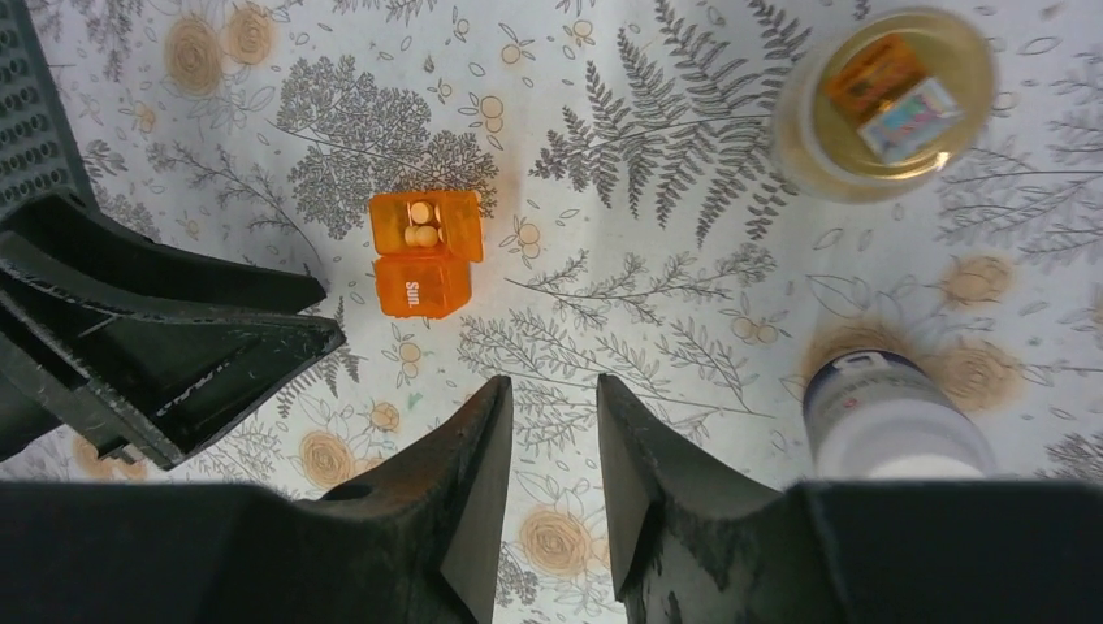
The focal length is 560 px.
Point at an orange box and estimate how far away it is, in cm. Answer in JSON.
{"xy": [427, 226], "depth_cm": 26.5}
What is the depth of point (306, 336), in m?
0.248
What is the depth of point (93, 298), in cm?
19.6
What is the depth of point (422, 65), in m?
0.263
